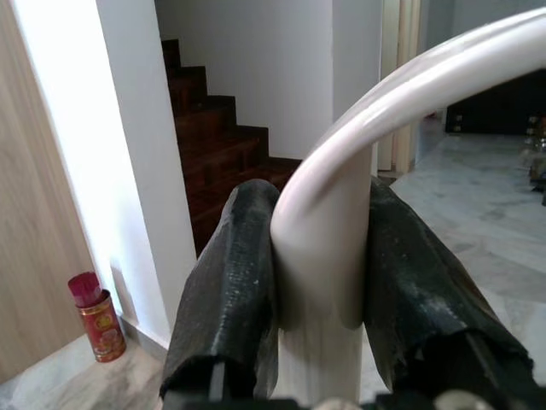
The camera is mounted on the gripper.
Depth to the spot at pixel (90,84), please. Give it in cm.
80.0
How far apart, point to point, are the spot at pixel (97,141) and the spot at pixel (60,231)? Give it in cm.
42.2
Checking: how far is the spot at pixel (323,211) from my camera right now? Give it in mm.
60
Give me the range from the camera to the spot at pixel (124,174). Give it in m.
0.843
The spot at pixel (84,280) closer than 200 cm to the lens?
yes
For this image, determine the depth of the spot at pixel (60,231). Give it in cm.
111.2
